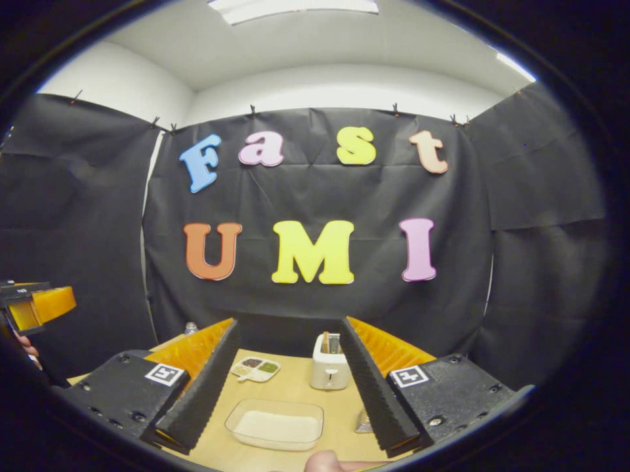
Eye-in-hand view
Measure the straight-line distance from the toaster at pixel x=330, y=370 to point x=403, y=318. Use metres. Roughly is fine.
~0.47 metres.
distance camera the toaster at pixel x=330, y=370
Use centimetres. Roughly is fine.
~48 centimetres.
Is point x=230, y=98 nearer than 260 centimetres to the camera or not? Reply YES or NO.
YES.
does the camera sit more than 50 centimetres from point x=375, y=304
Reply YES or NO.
YES.
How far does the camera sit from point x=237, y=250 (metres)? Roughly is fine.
~0.89 metres.
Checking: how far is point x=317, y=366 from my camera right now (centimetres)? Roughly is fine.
~49 centimetres.
